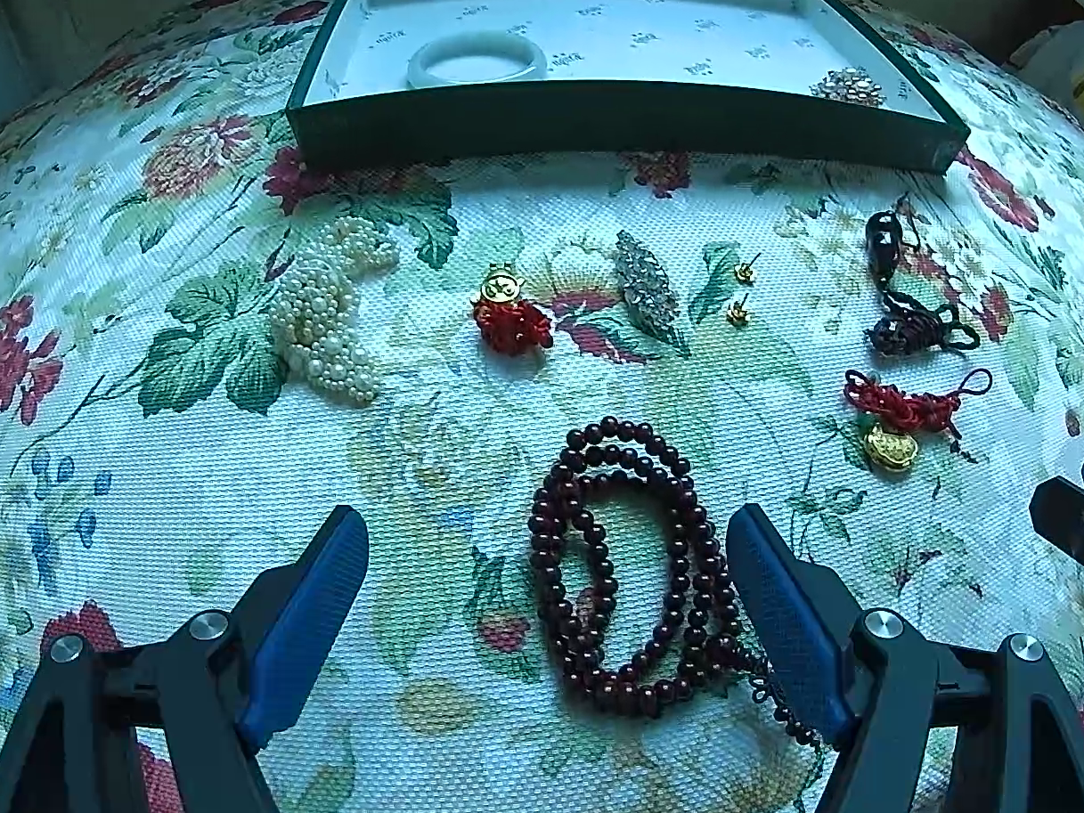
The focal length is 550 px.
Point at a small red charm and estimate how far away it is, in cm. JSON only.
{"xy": [511, 325], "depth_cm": 15.8}
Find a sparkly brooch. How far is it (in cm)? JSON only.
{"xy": [313, 305], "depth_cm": 15.6}
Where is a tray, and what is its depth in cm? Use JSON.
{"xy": [664, 52], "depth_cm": 27.0}
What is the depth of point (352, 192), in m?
0.202
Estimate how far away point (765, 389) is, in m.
0.164
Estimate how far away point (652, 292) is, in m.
0.170
